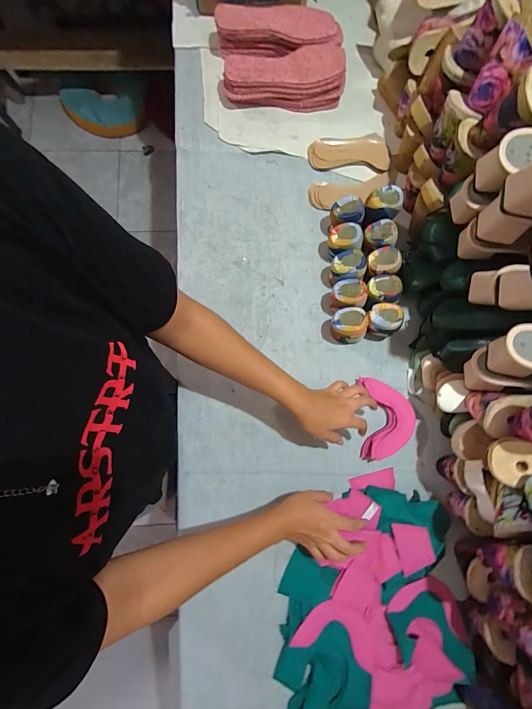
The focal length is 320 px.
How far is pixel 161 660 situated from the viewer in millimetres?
932

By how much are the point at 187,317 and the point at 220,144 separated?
1.503ft

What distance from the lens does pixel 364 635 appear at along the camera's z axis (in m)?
0.509

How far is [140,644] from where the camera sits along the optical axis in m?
0.982

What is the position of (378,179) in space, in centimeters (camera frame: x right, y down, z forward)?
(23.3, -36.2, 66.5)

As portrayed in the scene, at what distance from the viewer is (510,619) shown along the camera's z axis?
42.0 cm

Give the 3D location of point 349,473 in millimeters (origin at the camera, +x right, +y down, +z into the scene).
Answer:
(147, 209, 570)

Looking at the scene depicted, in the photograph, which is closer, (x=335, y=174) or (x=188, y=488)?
(x=188, y=488)

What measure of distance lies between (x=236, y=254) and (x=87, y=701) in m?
1.198

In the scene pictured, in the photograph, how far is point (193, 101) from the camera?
2.169 feet

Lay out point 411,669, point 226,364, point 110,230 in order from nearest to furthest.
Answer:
1. point 110,230
2. point 226,364
3. point 411,669

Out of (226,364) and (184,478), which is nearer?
(226,364)

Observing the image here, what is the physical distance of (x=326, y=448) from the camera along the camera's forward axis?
0.575 meters

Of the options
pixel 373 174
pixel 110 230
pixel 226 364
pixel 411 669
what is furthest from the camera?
pixel 373 174

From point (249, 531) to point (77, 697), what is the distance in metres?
0.934

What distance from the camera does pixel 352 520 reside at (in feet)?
1.641

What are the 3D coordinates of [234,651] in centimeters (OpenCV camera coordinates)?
(-5.0, 46.4, 50.7)

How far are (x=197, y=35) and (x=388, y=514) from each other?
101.5 centimetres

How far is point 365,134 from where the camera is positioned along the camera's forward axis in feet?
2.184

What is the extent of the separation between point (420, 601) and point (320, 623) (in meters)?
0.171

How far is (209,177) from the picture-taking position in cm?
64.2

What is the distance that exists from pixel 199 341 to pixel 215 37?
683mm

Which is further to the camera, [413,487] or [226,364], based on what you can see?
[413,487]
